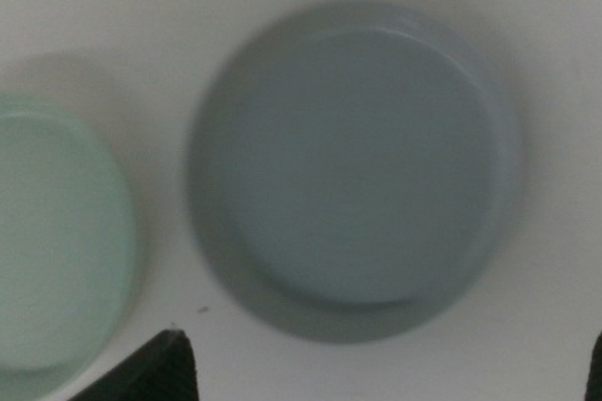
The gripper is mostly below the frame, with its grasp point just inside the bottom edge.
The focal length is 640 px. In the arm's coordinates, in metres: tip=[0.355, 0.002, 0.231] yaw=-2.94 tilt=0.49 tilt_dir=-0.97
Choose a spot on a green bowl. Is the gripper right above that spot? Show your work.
Green bowl: pixel (14, 239)
Where the gripper would land: (457, 317)
Error right in the picture ~ -0.271 m
Error up in the picture ~ 0.045 m
Picture right, in the arm's axes = (cos(yaw), sin(yaw)) = (cos(-2.94), sin(-2.94)) = (-0.980, -0.200)
Picture up, in the arm's axes = (-sin(yaw), cos(yaw)) = (0.200, -0.980)
Move = error right * picture right + error up * picture up = -0.271 * (-0.980, -0.200) + 0.045 * (0.200, -0.980) = (0.275, 0.010) m
Target = tip + move = (0.355, 0.002) + (0.275, 0.010) = (0.630, 0.012) m
Length of the move = sqrt(0.275**2 + 0.010**2) = 0.275 m
Lined up (within 0.02 m)? 0.275 >= 0.02, so no
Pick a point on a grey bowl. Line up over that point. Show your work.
Grey bowl: pixel (349, 169)
Where the gripper would land: (457, 317)
Error right in the picture ~ -0.057 m
Error up in the picture ~ 0.080 m
Picture right, in the arm's axes = (cos(yaw), sin(yaw)) = (cos(-2.94), sin(-2.94)) = (-0.980, -0.200)
Picture up, in the arm's axes = (-sin(yaw), cos(yaw)) = (0.200, -0.980)
Move = error right * picture right + error up * picture up = -0.057 * (-0.980, -0.200) + 0.080 * (0.200, -0.980) = (0.072, -0.067) m
Target = tip + move = (0.355, 0.002) + (0.072, -0.067) = (0.427, -0.065) m
Length of the move = sqrt(0.072**2 + (-0.067)**2) = 0.098 m
Lined up already (within 0.02 m)? 0.098 >= 0.02, so no
